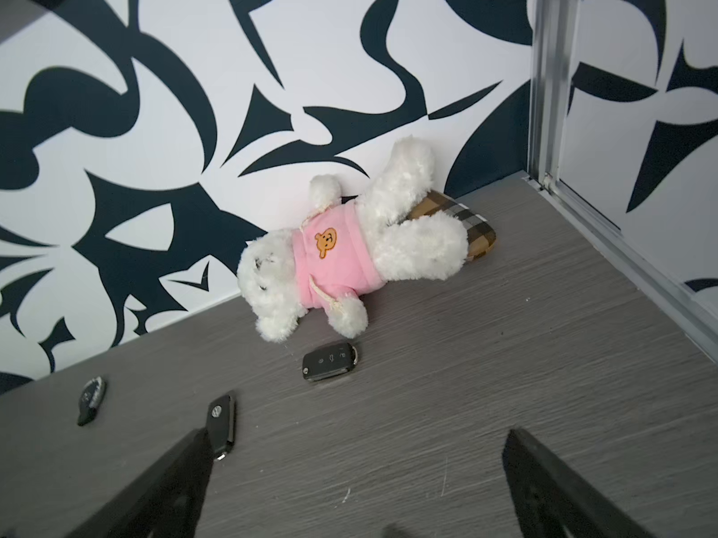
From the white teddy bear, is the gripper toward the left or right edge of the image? right
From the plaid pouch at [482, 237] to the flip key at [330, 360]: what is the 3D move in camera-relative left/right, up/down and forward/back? 19.3 cm left, 14.3 cm down, 1.8 cm back
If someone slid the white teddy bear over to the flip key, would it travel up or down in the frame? down
